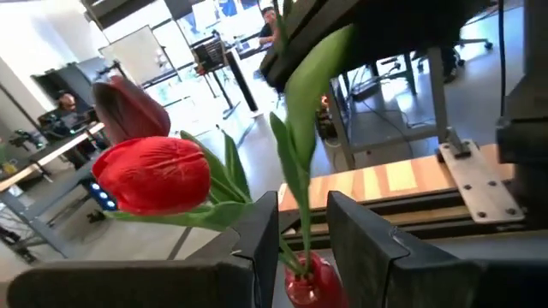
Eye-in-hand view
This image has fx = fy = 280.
In the tool frame, the red tulip seen at [154, 175] is offset from the fingertips by 2.3 inches left, 0.4 inches up and 0.1 inches forward.
